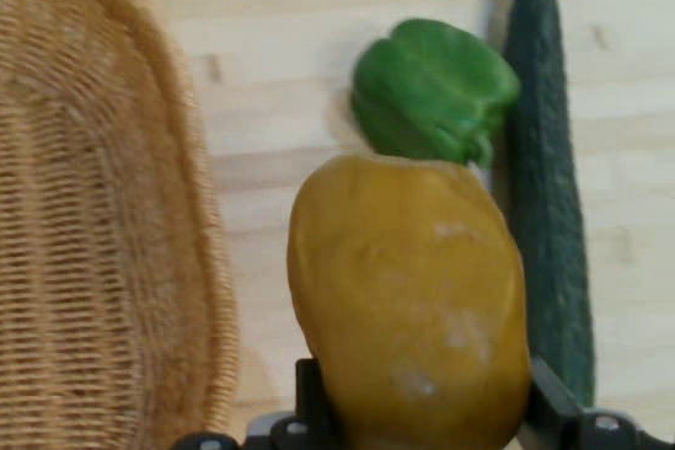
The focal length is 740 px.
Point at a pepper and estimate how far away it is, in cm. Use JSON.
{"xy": [435, 90], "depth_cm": 37.5}
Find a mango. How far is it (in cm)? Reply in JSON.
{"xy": [411, 330], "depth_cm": 15.0}
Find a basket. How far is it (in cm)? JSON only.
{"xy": [25, 269], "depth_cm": 37.7}
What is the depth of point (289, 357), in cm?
38.6
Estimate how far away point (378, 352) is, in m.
0.150
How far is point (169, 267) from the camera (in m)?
0.365
